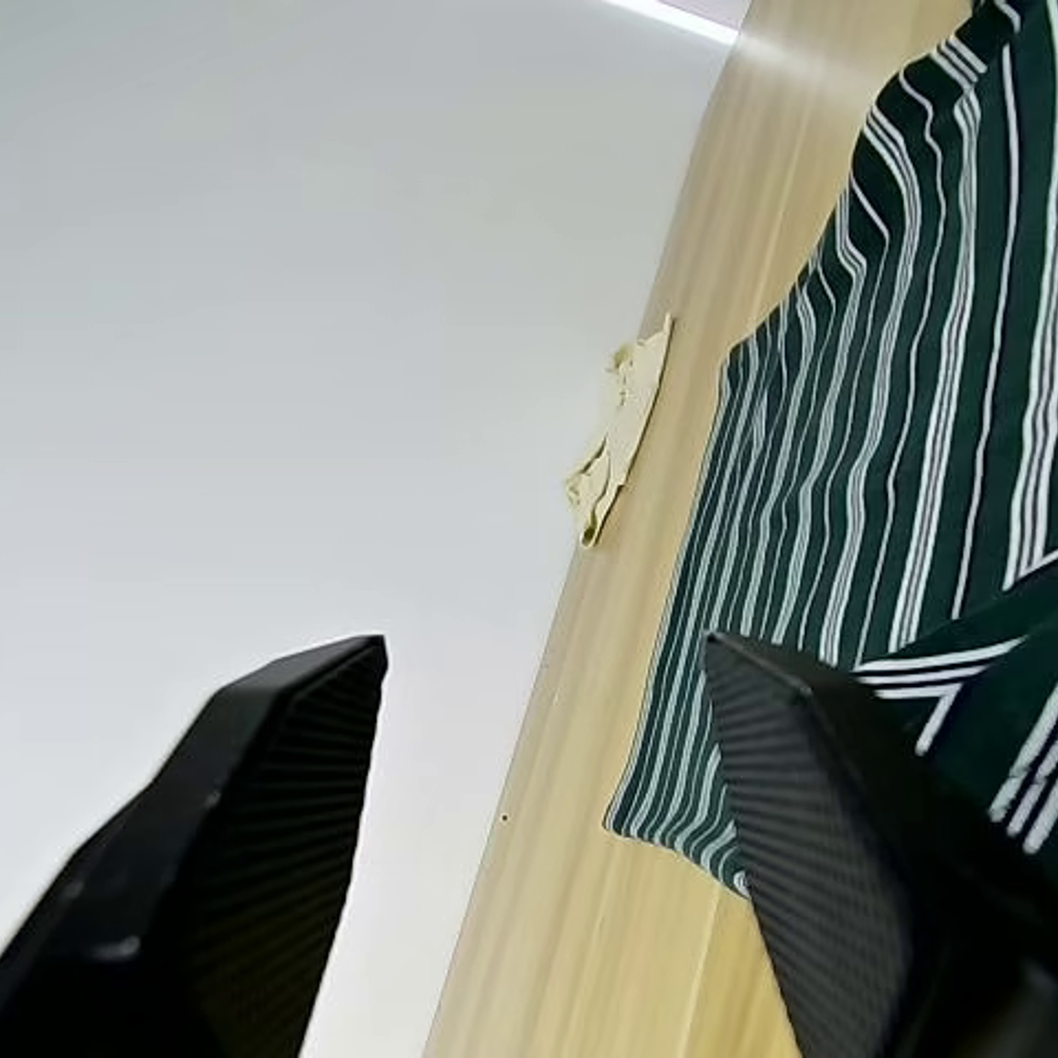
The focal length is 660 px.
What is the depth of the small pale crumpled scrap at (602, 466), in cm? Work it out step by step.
True size ≈ 22.5 cm
Endpoints: (575, 540), (652, 334)
Size in pixels = sqrt((652 - 575)^2 + (540 - 334)^2) = 220 px
Distance from the camera = focal length * true size / size in pixels = 660 * 22.5 / 220 = 67.5 cm
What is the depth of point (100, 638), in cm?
63.1
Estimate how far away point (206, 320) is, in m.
0.70
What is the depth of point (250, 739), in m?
0.07
